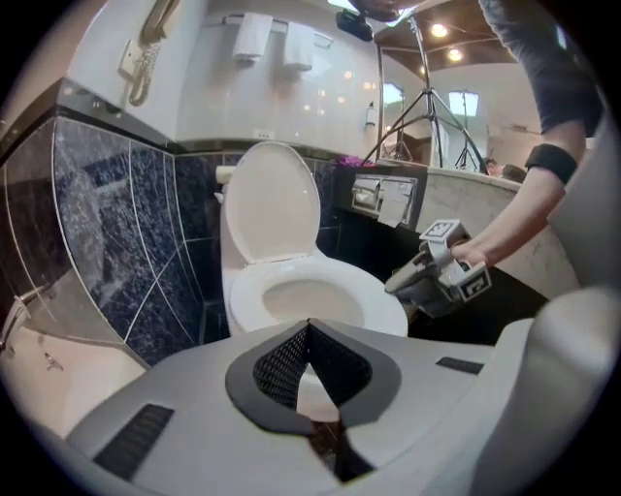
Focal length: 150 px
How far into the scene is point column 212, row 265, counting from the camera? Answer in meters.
I'd say 0.717 meters.
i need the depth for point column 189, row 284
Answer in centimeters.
Depth: 59.5 centimeters.
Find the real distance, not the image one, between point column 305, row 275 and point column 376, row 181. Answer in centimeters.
Around 48.3 centimeters.
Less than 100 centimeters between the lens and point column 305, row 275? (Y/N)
Y
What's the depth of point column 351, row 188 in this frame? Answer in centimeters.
It's roughly 69.7 centimeters from the lens.
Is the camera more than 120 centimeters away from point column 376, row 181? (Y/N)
N
